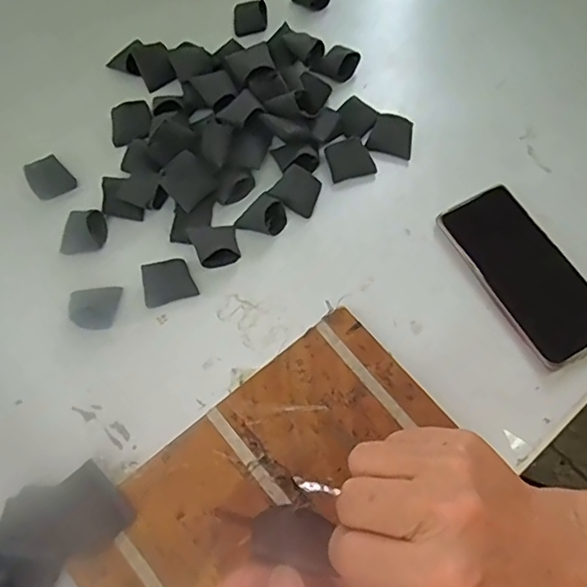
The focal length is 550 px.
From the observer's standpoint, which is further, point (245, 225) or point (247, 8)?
point (247, 8)

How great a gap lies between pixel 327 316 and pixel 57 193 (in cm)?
27.4

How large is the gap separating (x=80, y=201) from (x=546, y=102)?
0.462 metres

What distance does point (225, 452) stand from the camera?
406 mm

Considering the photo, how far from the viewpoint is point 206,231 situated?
18.77 inches

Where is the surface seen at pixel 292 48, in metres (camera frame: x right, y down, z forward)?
(-0.001, -0.241, 0.543)

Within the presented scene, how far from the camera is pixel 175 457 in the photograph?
1.327 ft

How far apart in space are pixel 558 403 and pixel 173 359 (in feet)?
1.015

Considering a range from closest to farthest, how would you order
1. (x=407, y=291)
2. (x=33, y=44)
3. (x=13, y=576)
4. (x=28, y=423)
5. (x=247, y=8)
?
(x=13, y=576) → (x=28, y=423) → (x=407, y=291) → (x=247, y=8) → (x=33, y=44)

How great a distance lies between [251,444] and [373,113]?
0.331 m

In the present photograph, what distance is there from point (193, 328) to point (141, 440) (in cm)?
9.7

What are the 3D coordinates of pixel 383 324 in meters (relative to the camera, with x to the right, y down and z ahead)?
(0.074, 0.025, 0.455)

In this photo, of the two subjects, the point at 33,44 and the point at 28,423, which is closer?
the point at 28,423

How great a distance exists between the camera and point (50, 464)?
40.8 cm

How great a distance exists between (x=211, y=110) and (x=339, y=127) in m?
0.121

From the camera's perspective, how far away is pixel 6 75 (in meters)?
0.803

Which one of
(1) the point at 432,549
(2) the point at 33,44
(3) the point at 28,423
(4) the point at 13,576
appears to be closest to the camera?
(1) the point at 432,549

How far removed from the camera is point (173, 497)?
0.393m

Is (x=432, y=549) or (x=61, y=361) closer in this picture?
(x=432, y=549)

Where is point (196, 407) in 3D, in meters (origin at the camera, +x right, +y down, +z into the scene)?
(-0.076, 0.089, 0.432)

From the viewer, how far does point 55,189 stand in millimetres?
505

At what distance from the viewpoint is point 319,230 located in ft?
1.614

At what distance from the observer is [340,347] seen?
43.9cm
